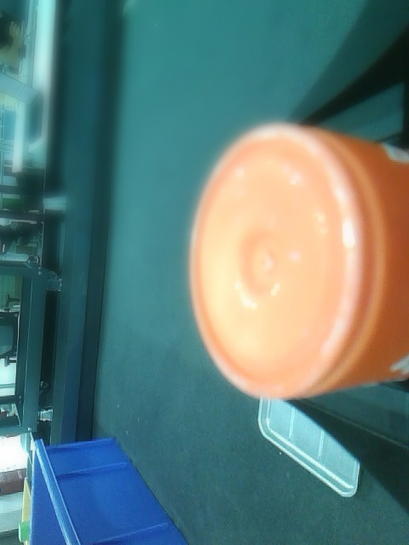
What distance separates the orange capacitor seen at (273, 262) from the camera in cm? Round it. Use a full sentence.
Along the camera's viewing axis, the orange capacitor seen at (273, 262) is 8cm out.

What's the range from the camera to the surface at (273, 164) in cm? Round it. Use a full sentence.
From the viewpoint of this photo, the surface at (273, 164) is 8cm away.

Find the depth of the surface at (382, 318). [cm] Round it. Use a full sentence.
The range from the camera to the surface at (382, 318) is 7cm.

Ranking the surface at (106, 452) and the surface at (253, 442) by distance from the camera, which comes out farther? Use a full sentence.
Ranking the surface at (106, 452) and the surface at (253, 442) by depth, the farther comes out as the surface at (106, 452).

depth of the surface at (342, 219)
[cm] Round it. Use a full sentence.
The surface at (342, 219) is at a depth of 7cm.

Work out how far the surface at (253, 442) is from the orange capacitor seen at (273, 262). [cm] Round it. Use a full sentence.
The segment joining the surface at (253, 442) and the orange capacitor seen at (273, 262) has a length of 51cm.

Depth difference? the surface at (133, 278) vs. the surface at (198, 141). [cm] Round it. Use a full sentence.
The camera's distance to the surface at (133, 278) is greater than its distance to the surface at (198, 141) by 23cm.

